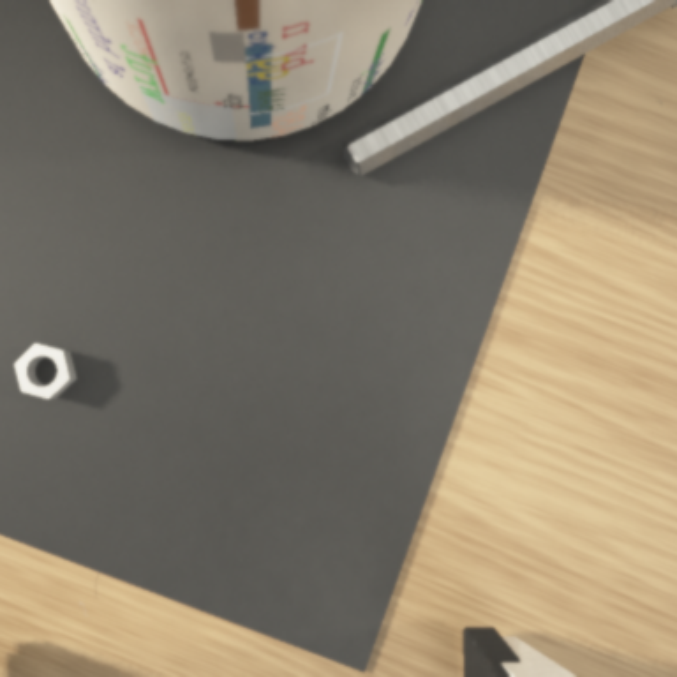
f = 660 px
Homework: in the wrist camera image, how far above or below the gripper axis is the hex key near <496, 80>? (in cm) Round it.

up 11

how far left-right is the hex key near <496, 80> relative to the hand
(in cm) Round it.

right 5

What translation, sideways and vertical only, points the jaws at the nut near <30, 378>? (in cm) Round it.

left 4, up 6

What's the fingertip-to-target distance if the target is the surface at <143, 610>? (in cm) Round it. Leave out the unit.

2

